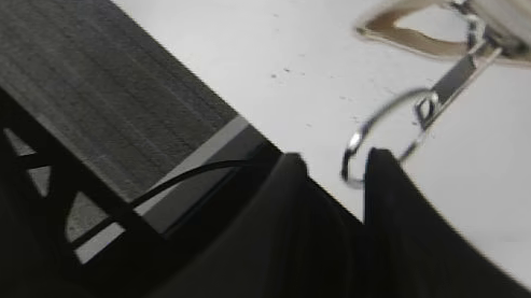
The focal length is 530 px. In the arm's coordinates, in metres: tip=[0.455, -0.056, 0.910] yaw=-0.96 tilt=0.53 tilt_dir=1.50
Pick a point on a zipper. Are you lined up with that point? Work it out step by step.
Zipper: pixel (473, 52)
Going straight down, the gripper lands at: (452, 110)
Gap right in the picture ≈ 0.008 m
Gap up in the picture ≈ 0.027 m
Picture right, in the arm's axes = (cos(yaw), sin(yaw)) = (cos(-0.96), sin(-0.96)) = (0.574, -0.819)
Picture up, in the arm's axes = (-sin(yaw), cos(yaw)) = (0.819, 0.574)
Move = gap right * picture right + gap up * picture up = 0.008 * (0.574, -0.819) + 0.027 * (0.819, 0.574) = (0.027, 0.009) m
New position = tip + move = (0.455, -0.056) + (0.027, 0.009) = (0.482, -0.047) m
Distance to move = sqrt(0.027^2 + 0.009^2) = 0.028 m
Lined up (within 0.02 m)? 0.028 >= 0.02, so no
